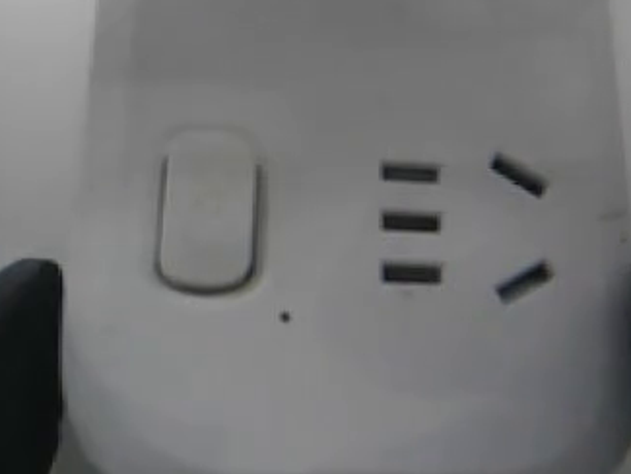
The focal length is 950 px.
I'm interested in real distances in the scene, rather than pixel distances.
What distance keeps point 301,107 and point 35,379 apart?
0.045m

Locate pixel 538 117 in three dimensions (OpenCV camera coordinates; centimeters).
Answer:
(3.0, -1.6, 12.6)

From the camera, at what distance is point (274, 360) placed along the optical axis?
0.114 meters

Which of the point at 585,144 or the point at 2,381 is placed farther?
the point at 585,144

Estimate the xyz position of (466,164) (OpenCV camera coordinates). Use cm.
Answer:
(2.0, -0.9, 12.3)

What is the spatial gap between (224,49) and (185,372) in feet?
0.132

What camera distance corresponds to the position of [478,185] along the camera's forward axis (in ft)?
0.402

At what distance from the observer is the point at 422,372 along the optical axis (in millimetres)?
116

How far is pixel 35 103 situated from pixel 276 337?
0.058 m

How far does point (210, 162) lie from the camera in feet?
0.388

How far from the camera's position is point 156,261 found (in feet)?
0.379

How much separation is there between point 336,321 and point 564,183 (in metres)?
0.035

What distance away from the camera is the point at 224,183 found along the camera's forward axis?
0.387ft

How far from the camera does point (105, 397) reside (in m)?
0.112

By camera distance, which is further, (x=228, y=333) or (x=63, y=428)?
(x=63, y=428)

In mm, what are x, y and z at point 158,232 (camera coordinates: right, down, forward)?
(-19, -1, 116)

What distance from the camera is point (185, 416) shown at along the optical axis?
11.2cm

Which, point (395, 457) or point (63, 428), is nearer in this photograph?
point (395, 457)

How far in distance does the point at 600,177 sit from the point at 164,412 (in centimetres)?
6.3

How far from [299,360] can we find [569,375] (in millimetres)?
33

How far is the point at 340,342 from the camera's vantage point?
0.379 ft
